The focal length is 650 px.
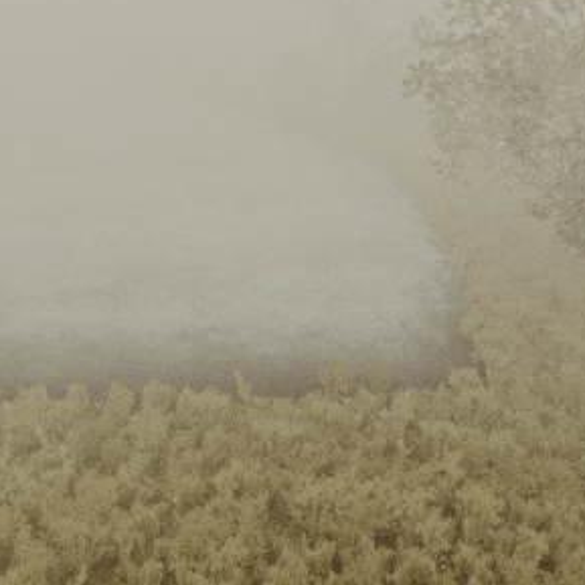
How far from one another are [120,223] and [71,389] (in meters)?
9.16

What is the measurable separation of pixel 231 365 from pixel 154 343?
1.59m

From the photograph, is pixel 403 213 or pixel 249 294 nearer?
pixel 249 294

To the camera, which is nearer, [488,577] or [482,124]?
[488,577]

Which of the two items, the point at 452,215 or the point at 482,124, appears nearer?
the point at 482,124

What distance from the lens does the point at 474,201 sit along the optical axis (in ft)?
68.3

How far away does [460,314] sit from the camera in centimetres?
1395

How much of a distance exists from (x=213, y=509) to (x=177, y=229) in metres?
11.2

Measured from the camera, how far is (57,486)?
8.54 meters

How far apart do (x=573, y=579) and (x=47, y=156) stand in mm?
24078

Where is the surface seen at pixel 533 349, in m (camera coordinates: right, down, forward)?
(4.69, 1.06, 12.44)

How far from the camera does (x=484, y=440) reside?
920cm

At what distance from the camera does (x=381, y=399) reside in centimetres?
1043

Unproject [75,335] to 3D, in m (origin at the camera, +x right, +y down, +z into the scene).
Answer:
(-3.75, 0.61, 12.59)

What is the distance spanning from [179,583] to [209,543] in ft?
1.47

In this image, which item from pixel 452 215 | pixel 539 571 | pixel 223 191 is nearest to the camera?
pixel 539 571

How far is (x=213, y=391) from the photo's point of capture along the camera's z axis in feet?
33.2

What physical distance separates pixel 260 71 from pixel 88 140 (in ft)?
91.8

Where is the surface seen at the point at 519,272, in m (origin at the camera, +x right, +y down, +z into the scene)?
(5.42, -0.50, 15.01)

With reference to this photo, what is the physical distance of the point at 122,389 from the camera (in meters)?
10.1

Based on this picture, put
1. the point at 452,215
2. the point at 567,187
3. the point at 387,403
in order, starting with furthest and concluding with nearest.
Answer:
the point at 452,215 > the point at 567,187 > the point at 387,403

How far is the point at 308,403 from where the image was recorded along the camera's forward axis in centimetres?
1019

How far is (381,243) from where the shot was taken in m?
18.2
